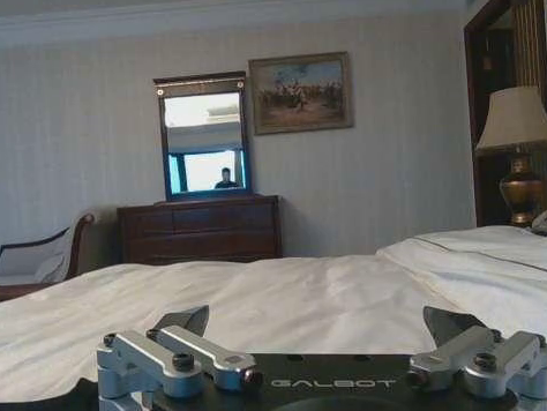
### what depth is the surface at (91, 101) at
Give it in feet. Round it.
12 feet

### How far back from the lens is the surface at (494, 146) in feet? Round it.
7 feet

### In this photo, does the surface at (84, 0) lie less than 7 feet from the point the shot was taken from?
No

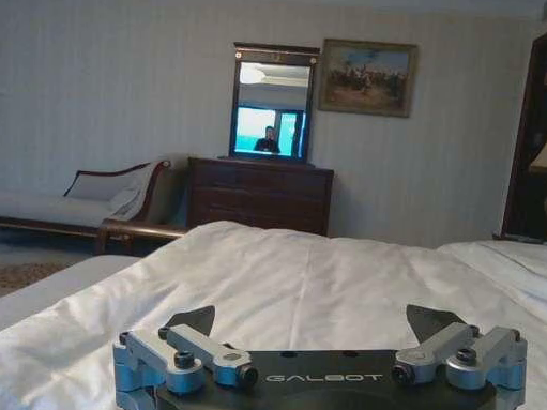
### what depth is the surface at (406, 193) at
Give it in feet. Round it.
12 feet

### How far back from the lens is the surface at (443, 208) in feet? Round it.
12 feet

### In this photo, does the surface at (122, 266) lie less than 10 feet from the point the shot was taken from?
Yes

